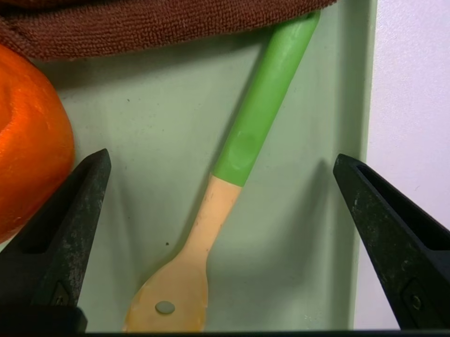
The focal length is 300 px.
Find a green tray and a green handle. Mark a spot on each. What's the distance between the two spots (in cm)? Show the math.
Green tray: at (151, 99), depth ≈ 12.9 cm
Green handle: at (288, 42), depth ≈ 11.1 cm
Gap across the image ≈ 5.6 cm
Depth gap = 12.9 - 11.1 = 1.8 cm
Total distance = √(gap across the image² + depth gap²) = √(5.6² + 1.8²) = 5.9 cm
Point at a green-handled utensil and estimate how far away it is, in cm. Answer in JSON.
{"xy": [168, 308], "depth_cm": 15.0}
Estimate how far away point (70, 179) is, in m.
0.10
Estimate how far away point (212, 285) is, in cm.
15.1
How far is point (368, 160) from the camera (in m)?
0.14
